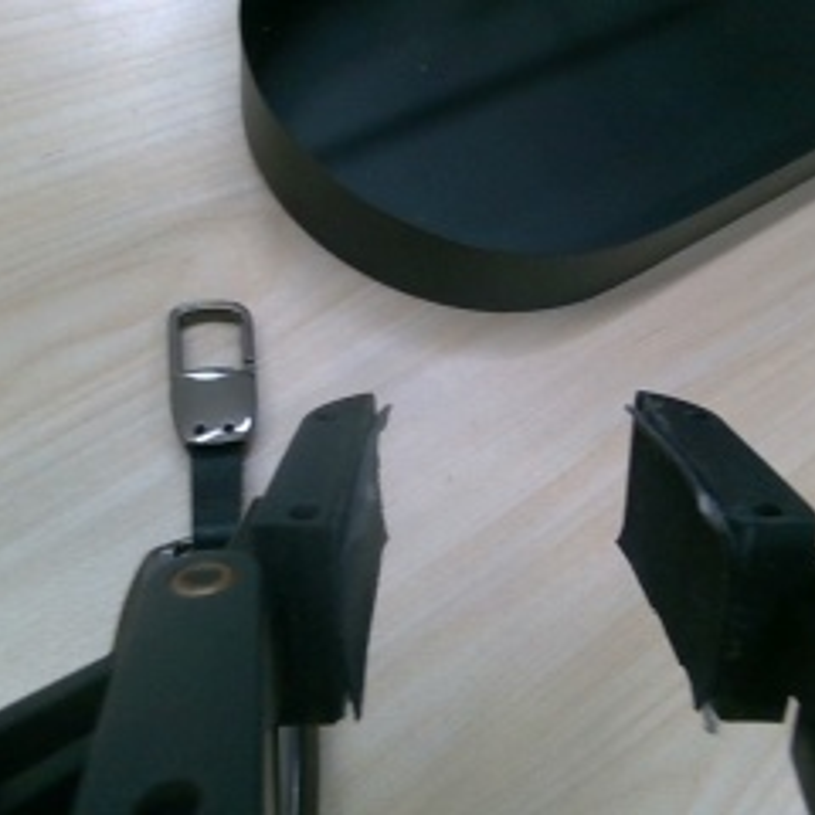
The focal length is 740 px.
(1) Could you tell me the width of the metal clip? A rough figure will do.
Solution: 2 centimeters
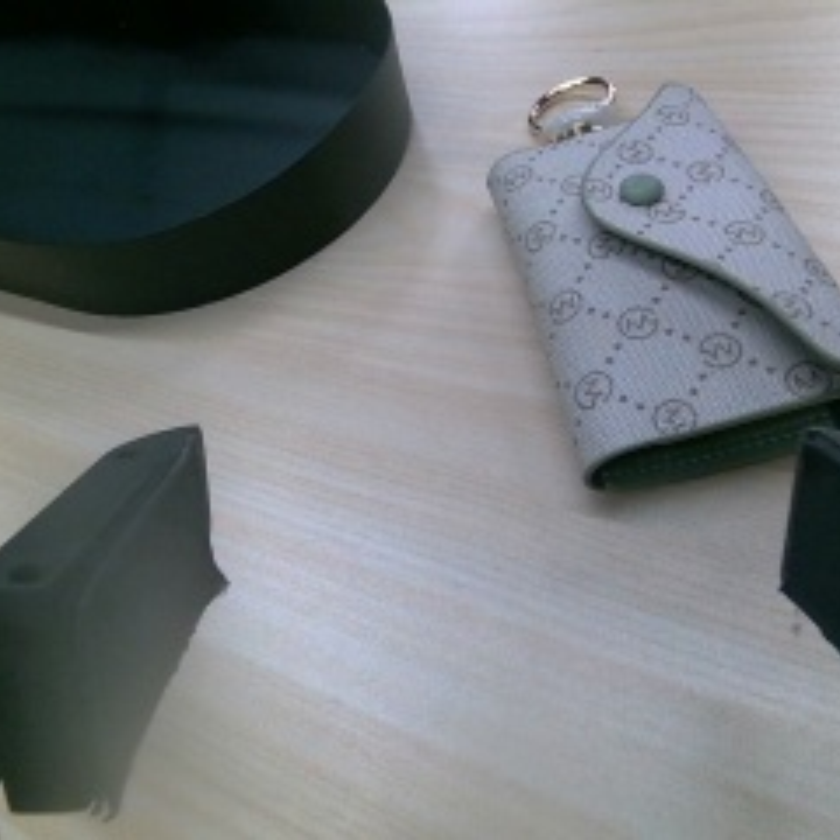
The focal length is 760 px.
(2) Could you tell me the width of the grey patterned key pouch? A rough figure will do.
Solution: 6 centimeters
